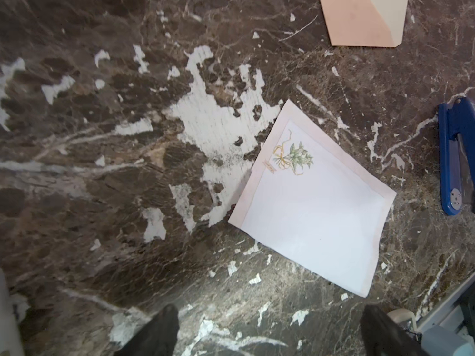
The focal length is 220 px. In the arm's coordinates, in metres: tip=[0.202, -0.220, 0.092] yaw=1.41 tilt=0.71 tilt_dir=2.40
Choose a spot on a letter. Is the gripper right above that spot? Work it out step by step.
Letter: pixel (316, 207)
Going straight down, the gripper lands at: (219, 273)
Gap right in the picture ≈ 0.094 m
Gap up in the picture ≈ 0.052 m
Picture right, in the arm's axes = (cos(yaw), sin(yaw)) = (cos(1.41), sin(1.41)) = (0.160, 0.987)
Picture up, in the arm's axes = (-sin(yaw), cos(yaw)) = (-0.987, 0.160)
Move = gap right · picture right + gap up · picture up = 0.094 · (0.160, 0.987) + 0.052 · (-0.987, 0.160) = (-0.036, 0.101) m
New position = tip + move = (0.202, -0.220) + (-0.036, 0.101) = (0.166, -0.119) m
Distance to move = √((-0.036)² + 0.101²) = 0.107 m
Lined up (within 0.02 m)? 0.107 ≥ 0.02, so no
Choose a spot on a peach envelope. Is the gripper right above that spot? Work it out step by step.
Peach envelope: pixel (363, 23)
Going straight down, the gripper lands at: (219, 273)
Gap right in the picture ≈ 0.170 m
Gap up in the picture ≈ 0.265 m
Picture right, in the arm's axes = (cos(yaw), sin(yaw)) = (cos(1.41), sin(1.41)) = (0.160, 0.987)
Picture up, in the arm's axes = (-sin(yaw), cos(yaw)) = (-0.987, 0.160)
Move = gap right · picture right + gap up · picture up = 0.170 · (0.160, 0.987) + 0.265 · (-0.987, 0.160) = (-0.234, 0.210) m
New position = tip + move = (0.202, -0.220) + (-0.234, 0.210) = (-0.032, -0.010) m
Distance to move = √((-0.234)² + 0.210²) = 0.314 m
Lined up (within 0.02 m)? 0.314 ≥ 0.02, so no
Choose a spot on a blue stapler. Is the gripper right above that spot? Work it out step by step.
Blue stapler: pixel (460, 154)
Going straight down, the gripper lands at: (219, 273)
Gap right in the picture ≈ 0.346 m
Gap up in the picture ≈ 0.128 m
Picture right, in the arm's axes = (cos(yaw), sin(yaw)) = (cos(1.41), sin(1.41)) = (0.160, 0.987)
Picture up, in the arm's axes = (-sin(yaw), cos(yaw)) = (-0.987, 0.160)
Move = gap right · picture right + gap up · picture up = 0.346 · (0.160, 0.987) + 0.128 · (-0.987, 0.160) = (-0.071, 0.362) m
New position = tip + move = (0.202, -0.220) + (-0.071, 0.362) = (0.131, 0.142) m
Distance to move = √((-0.071)² + 0.362²) = 0.369 m
Lined up (within 0.02 m)? 0.369 ≥ 0.02, so no
